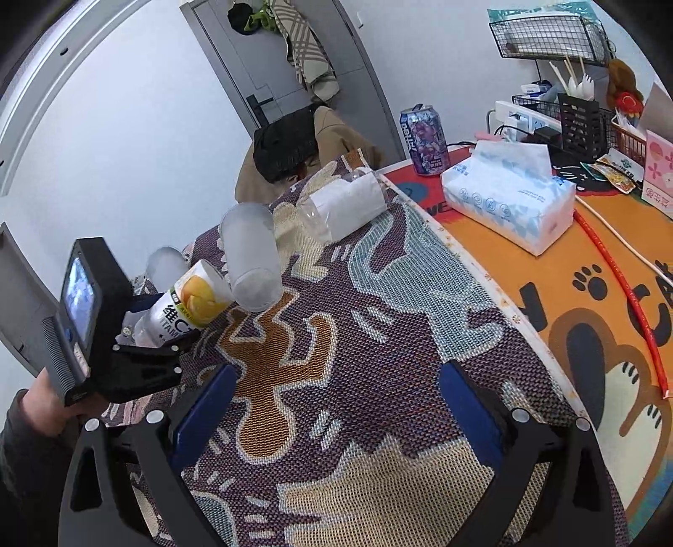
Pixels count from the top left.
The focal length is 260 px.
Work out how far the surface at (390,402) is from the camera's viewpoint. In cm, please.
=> approx. 15.8 cm
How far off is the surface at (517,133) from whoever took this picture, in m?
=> approx. 0.339 m
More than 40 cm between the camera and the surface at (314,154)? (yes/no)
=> yes
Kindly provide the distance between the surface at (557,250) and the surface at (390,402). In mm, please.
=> approx. 216 mm
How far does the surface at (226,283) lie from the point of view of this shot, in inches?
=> approx. 10.4 in
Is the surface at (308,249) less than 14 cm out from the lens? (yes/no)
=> no
